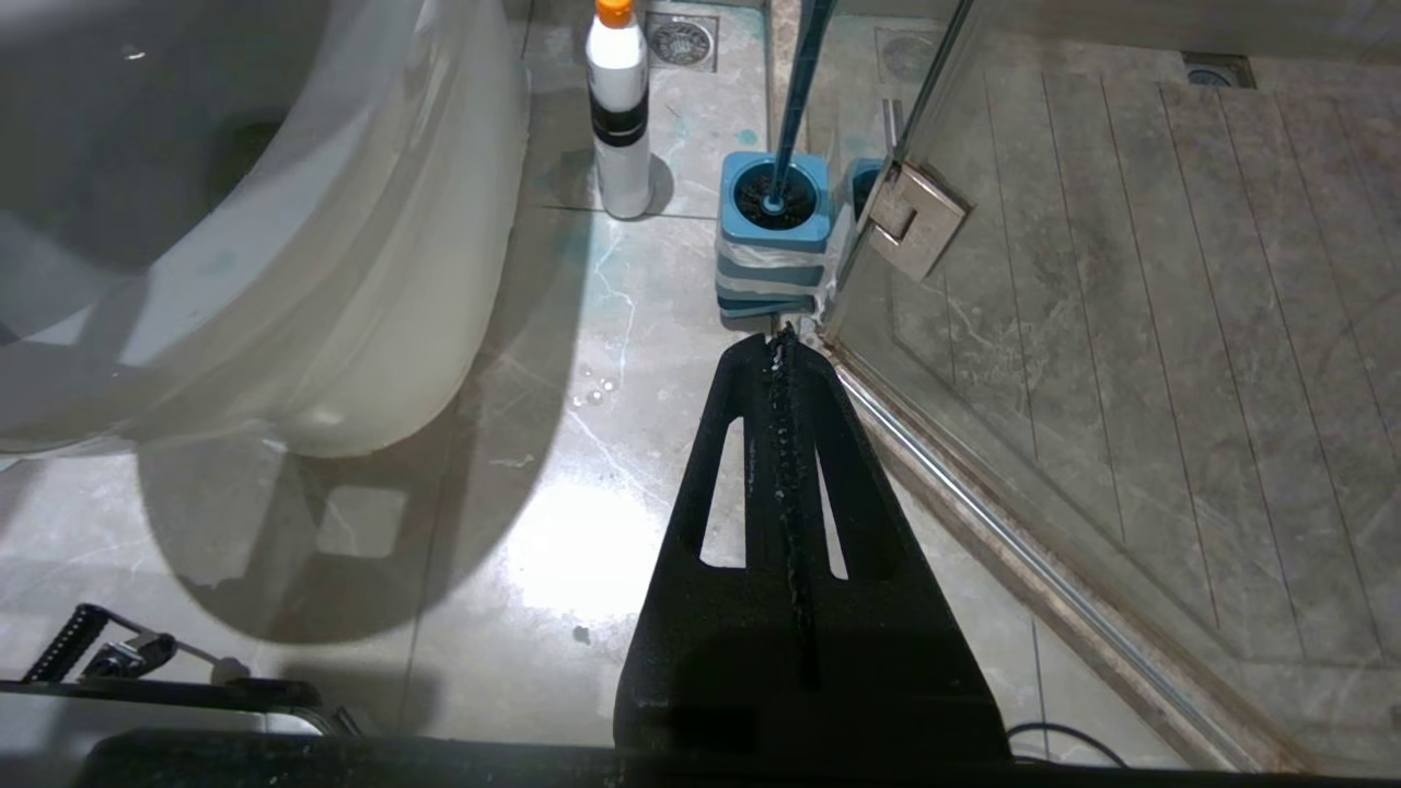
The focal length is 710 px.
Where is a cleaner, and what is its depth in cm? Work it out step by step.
Position in the image: (617, 105)
Edge pixels: (590, 110), (648, 108)
Span in pixels = √((648 - 590)² + (110 - 108)²) = 58 px
True span ≈ 5.6 cm
Distance = focal length · true span / span in pixels = 710 · 5.6 / 58 = 68.6 cm
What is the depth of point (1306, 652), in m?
0.538
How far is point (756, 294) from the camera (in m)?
0.719
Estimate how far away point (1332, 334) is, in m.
0.379
